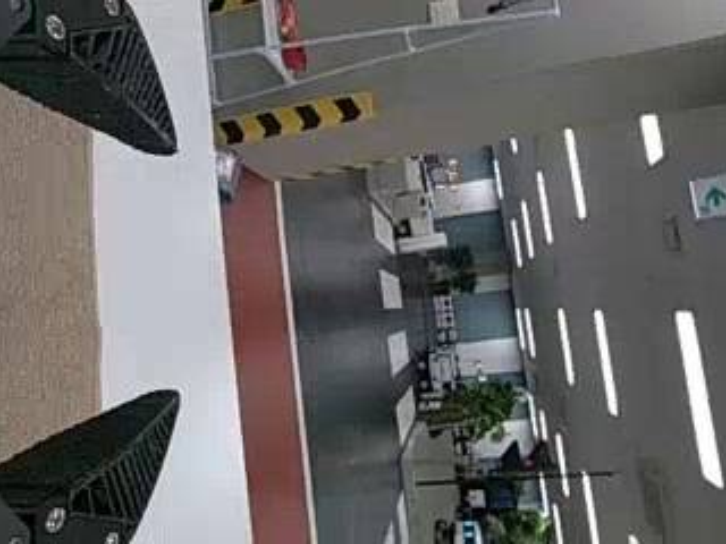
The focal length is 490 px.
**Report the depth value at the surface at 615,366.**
18.3ft.

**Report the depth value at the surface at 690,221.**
11.0ft.

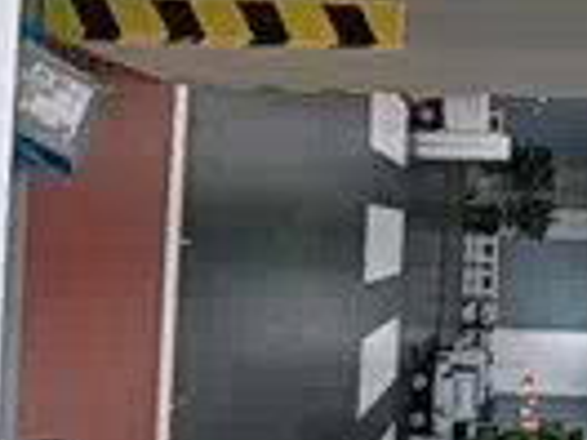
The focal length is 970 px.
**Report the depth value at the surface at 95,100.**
7.1ft.

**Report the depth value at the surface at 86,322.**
8.9ft.

